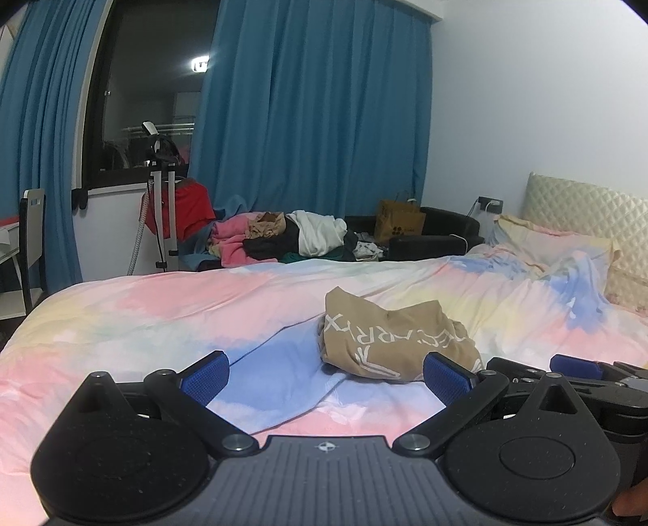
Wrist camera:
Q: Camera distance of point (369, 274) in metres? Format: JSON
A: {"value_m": 0.85}
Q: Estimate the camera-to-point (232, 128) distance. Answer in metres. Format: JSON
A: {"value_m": 1.49}
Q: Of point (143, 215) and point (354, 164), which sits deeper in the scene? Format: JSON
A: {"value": "point (354, 164)"}
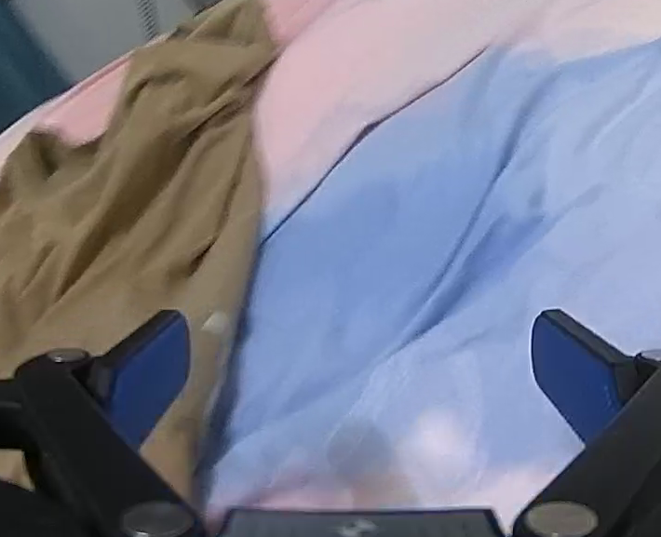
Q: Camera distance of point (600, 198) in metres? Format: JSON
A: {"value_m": 0.24}
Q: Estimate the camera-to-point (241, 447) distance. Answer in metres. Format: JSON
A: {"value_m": 0.24}
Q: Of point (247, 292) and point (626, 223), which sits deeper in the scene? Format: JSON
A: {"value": "point (247, 292)"}
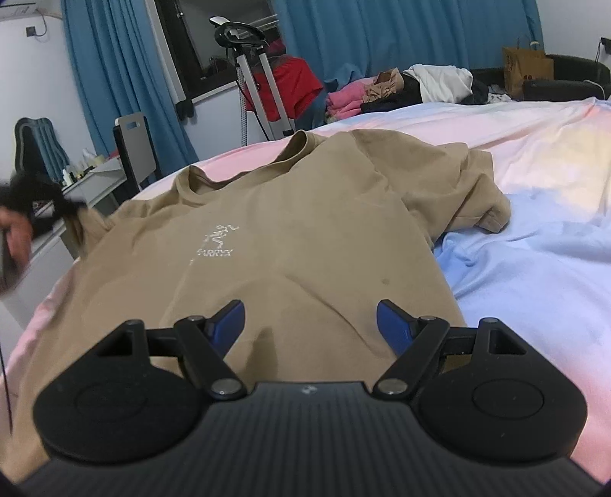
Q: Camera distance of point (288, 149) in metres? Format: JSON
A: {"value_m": 0.39}
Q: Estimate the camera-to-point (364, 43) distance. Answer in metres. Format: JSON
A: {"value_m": 1.23}
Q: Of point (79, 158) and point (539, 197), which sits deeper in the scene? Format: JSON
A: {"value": "point (79, 158)"}
